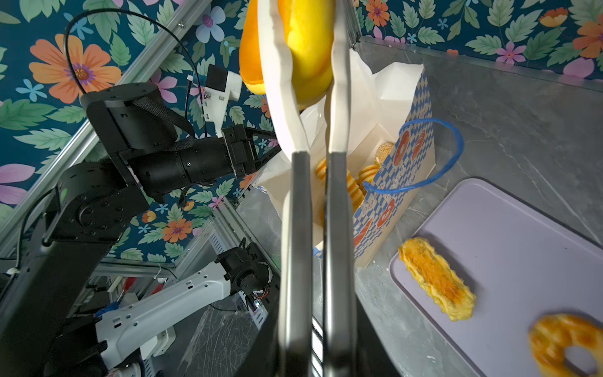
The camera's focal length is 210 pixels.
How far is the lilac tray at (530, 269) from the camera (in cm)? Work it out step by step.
Physical span: about 27.1 cm
Edge pixels: (450, 343), (556, 223)
Apparent span = sqrt((556 - 450)^2 + (343 - 223)^2) = 160 px
Depth = focal length * physical span / apparent span = 210 * 27.1 / 160 = 35.6 cm
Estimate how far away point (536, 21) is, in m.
0.43
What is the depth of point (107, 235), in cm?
23.6
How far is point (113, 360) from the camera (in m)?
0.31
